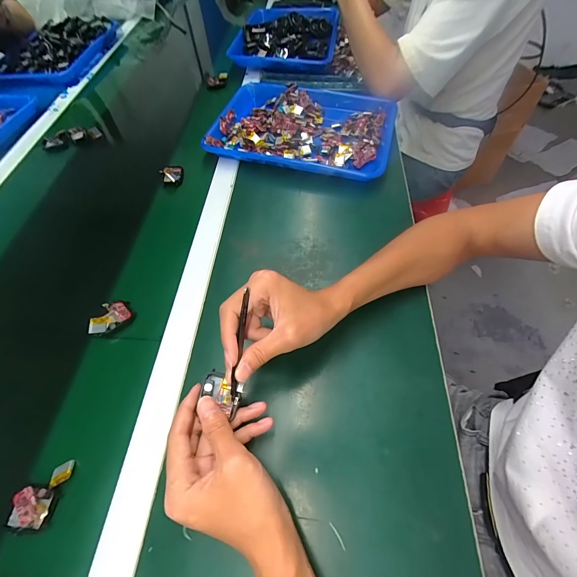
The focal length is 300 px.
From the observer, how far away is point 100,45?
2.680ft

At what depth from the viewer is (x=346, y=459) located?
30.3 cm

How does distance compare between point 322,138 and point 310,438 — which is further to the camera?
point 322,138

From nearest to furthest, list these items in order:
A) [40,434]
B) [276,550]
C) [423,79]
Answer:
[276,550], [423,79], [40,434]

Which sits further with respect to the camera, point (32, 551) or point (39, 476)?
point (39, 476)

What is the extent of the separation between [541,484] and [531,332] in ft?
3.270

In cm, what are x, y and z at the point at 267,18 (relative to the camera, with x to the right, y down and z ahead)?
(-5.7, -74.0, 82.0)

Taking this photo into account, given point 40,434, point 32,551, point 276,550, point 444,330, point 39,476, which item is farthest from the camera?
point 444,330

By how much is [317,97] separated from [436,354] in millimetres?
552

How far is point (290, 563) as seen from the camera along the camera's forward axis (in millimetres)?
214

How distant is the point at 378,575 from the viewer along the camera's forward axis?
255 mm

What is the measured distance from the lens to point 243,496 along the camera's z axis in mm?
225

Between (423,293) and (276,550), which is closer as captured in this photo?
(276,550)

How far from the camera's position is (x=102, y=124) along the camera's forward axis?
1.916 metres

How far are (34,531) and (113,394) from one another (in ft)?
0.428

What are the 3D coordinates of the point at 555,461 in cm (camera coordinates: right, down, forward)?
(26.2, 17.0, 29.4)

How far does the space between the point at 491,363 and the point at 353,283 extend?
98.7 centimetres

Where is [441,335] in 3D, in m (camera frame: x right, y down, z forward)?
(0.557, 0.171, 1.089)

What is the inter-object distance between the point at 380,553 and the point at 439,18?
756 millimetres

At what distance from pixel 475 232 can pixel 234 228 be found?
332mm

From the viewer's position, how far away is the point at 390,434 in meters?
0.311

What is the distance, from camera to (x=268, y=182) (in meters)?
0.544

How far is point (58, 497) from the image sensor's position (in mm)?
295
